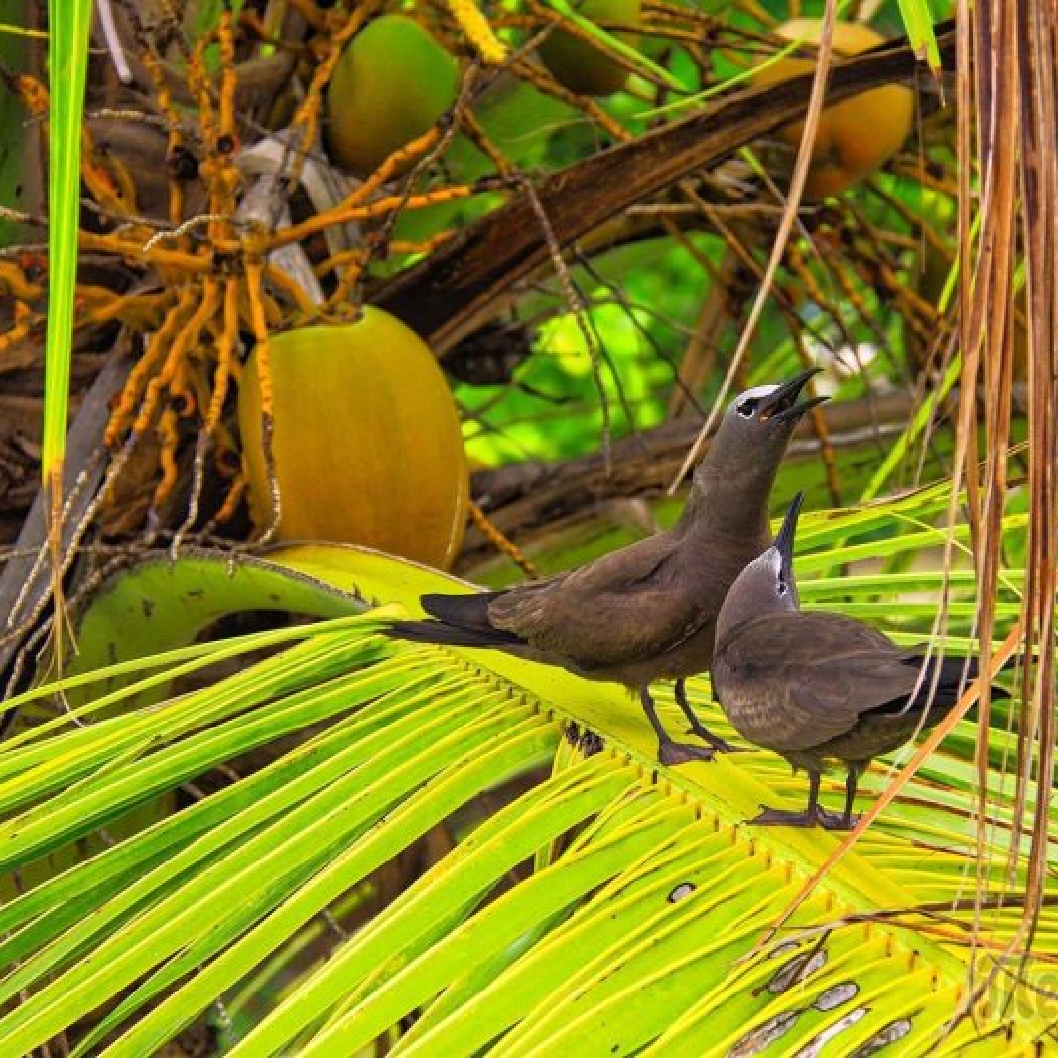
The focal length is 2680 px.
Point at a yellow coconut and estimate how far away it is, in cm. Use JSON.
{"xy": [358, 439], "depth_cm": 199.2}
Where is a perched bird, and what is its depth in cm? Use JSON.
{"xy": [648, 576], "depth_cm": 191.1}
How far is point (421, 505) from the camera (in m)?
2.043
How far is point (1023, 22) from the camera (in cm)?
117.7
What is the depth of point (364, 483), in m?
2.010
